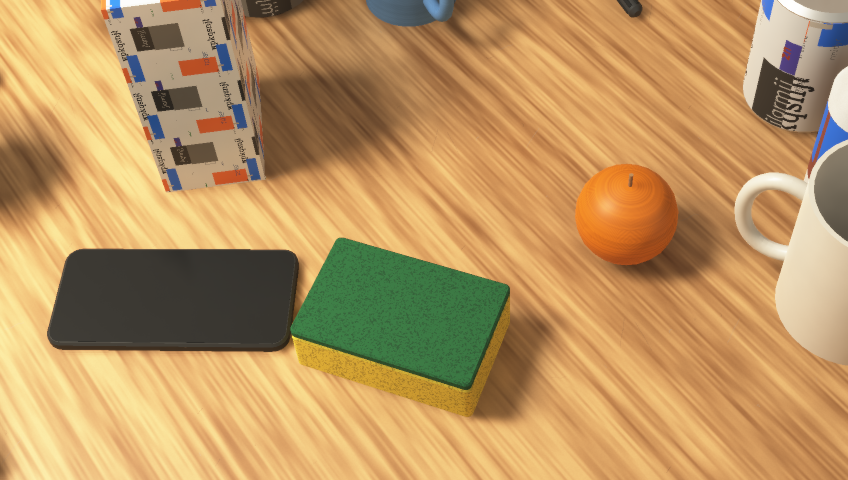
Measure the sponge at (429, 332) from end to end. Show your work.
Real size ~ 11.7 cm
Edge pixels: (308, 294), (496, 353)
Size in pixels = sqrt((496 - 308)**2 + (353 - 294)**2) = 197 px
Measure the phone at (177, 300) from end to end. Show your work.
Real size ~ 15.2 cm
Edge pixels: (55, 300), (294, 300)
Size in pixels = 294 - 55 = 239 px
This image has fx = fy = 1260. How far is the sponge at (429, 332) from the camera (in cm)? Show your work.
Distance = focal length * real size / size in pixels = 1260 * 11.7 / 197 = 74.8 cm
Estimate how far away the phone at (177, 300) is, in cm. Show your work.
Distance = focal length * real size / size in pixels = 1260 * 15.2 / 239 = 80.1 cm
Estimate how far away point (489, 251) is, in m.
0.809
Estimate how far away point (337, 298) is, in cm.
74.7
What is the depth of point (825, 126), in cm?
76.8
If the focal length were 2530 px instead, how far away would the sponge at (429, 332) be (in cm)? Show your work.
Distance = focal length * real size / size in pixels = 2530 * 11.7 / 197 = 150.3 cm
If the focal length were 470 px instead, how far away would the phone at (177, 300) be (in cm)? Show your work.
Distance = focal length * real size / size in pixels = 470 * 15.2 / 239 = 29.9 cm
